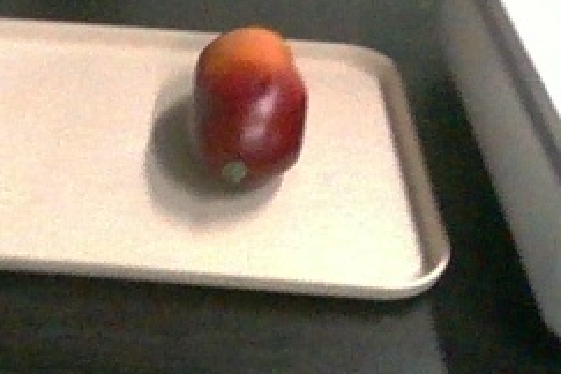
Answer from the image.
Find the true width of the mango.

5.6 cm.

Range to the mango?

44.6 cm.

